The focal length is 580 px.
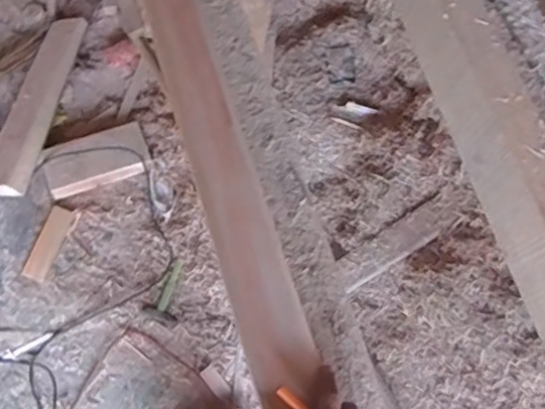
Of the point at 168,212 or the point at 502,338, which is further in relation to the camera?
the point at 168,212

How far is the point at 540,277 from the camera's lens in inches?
33.36

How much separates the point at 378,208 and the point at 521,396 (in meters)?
0.451

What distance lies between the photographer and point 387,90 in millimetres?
1414

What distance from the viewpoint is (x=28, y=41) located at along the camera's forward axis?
1571 mm

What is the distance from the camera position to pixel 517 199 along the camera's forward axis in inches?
33.94

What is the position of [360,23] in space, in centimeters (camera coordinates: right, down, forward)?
(21.1, -44.3, 146.7)

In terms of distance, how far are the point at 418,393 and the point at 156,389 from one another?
57.2 centimetres

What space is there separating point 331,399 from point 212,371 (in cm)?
75.5

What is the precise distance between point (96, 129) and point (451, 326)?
988 millimetres

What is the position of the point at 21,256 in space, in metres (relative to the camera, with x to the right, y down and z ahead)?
(-0.624, 0.129, 1.390)

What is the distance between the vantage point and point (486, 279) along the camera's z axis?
1.188m

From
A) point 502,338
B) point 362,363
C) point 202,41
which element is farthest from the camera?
point 502,338

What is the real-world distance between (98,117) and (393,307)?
89.1 cm

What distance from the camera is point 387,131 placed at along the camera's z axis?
4.419ft

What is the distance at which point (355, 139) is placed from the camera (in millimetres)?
1386

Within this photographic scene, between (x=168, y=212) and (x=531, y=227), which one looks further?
(x=168, y=212)

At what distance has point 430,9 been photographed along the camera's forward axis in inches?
38.20

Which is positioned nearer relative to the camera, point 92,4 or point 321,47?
point 321,47

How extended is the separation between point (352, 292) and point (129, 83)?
0.813 metres

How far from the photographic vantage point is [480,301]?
1.188 meters

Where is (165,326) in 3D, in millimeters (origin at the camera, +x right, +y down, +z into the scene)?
(-255, 292, 1371)

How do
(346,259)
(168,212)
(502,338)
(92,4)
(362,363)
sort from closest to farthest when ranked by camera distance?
(362,363), (502,338), (346,259), (168,212), (92,4)
